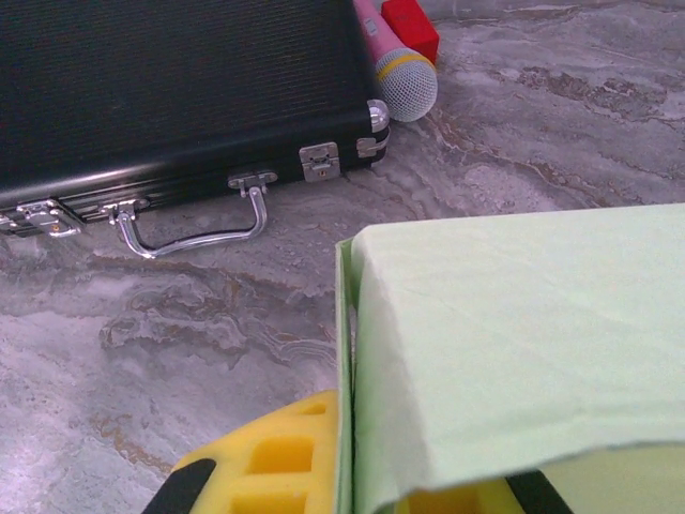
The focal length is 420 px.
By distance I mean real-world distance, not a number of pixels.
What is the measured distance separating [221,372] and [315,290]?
0.08 meters

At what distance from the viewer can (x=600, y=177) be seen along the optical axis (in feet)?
1.06

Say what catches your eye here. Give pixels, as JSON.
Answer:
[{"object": "paper box", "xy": [514, 343]}]

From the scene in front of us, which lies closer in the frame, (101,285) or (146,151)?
(146,151)

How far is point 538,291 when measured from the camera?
8.1cm

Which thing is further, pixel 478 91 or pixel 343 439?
pixel 478 91

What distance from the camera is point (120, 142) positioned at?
0.920ft

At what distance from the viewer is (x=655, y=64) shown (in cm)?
36.6

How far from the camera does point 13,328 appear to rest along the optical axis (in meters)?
0.30

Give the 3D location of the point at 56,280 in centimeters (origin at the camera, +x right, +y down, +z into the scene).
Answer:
(-21.9, 1.7, 31.3)

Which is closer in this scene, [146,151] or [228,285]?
[146,151]

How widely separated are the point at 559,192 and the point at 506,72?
0.13 m

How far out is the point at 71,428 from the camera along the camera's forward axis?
0.887 feet

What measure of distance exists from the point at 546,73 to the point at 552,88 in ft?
0.06

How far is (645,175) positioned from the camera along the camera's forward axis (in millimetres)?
324

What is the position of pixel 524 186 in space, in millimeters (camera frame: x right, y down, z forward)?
(137, -55, 324)

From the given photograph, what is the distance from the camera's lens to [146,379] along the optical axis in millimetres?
281

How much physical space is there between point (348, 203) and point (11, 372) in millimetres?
265
